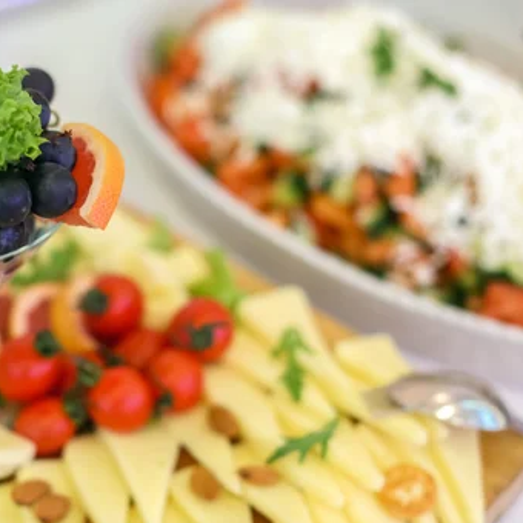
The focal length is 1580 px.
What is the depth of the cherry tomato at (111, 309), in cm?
72.9
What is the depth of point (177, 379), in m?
0.701
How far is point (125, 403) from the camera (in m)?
0.690
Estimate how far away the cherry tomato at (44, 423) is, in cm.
69.4
